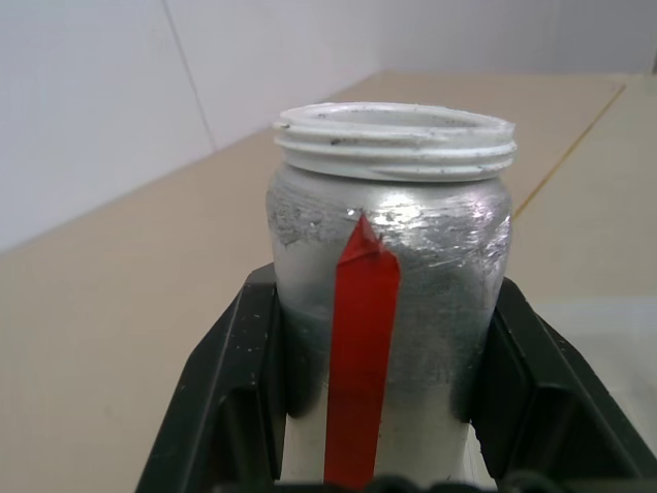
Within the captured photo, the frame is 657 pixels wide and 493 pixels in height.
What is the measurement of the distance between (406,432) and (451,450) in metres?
0.013

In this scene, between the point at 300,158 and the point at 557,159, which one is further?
the point at 557,159

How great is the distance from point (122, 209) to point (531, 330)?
0.472m

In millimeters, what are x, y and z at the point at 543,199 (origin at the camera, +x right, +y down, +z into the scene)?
(164, -35, 308)

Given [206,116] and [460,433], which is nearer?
[460,433]

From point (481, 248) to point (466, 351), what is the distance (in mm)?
17

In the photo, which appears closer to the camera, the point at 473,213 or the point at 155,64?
the point at 473,213

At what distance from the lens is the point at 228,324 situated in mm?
69

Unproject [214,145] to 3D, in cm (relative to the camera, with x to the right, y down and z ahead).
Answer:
(-14.4, -12.8, 51.3)

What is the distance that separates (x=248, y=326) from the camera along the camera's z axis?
0.216ft

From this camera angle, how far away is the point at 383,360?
0.200 feet

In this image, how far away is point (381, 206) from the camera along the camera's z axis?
0.191 feet

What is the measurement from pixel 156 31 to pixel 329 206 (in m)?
0.477

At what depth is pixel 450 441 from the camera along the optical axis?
7.4cm

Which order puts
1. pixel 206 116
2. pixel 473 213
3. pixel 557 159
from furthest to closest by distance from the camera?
pixel 206 116, pixel 557 159, pixel 473 213

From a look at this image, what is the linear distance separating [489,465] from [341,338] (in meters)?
0.034

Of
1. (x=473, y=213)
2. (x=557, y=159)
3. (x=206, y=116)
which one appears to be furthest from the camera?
(x=206, y=116)

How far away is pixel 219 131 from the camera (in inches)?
20.23

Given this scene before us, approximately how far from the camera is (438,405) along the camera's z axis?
0.223 feet

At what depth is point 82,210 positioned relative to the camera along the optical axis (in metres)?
0.418

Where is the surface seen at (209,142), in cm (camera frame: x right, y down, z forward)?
(-14.8, -13.0, 50.7)

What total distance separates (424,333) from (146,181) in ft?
1.522

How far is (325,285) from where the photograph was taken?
2.47 inches
